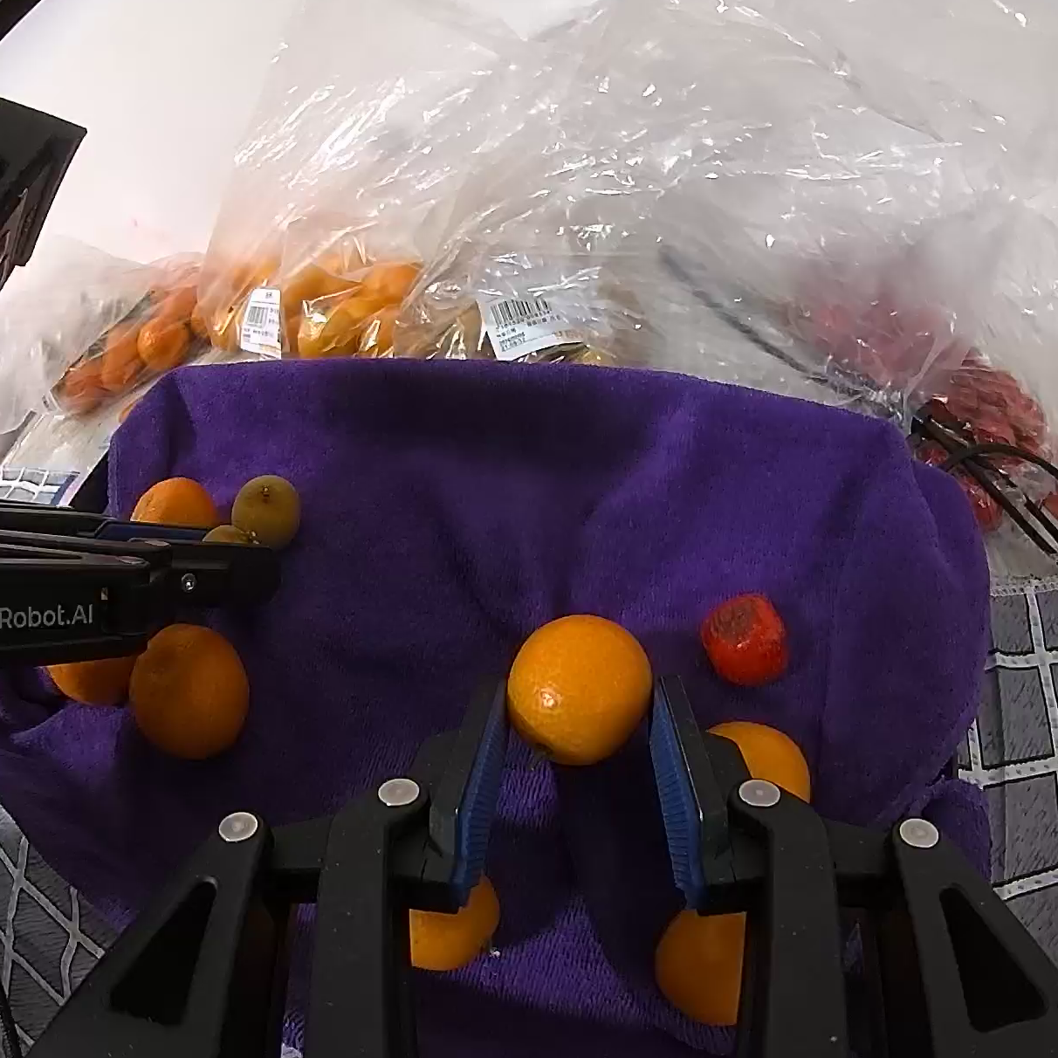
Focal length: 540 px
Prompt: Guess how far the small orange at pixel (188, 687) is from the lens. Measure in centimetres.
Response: 11.6 cm

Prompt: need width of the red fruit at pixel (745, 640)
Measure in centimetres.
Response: 2.1 cm

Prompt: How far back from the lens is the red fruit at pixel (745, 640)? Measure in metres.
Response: 0.129 m

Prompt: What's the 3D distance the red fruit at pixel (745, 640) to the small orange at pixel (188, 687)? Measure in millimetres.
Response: 150 mm

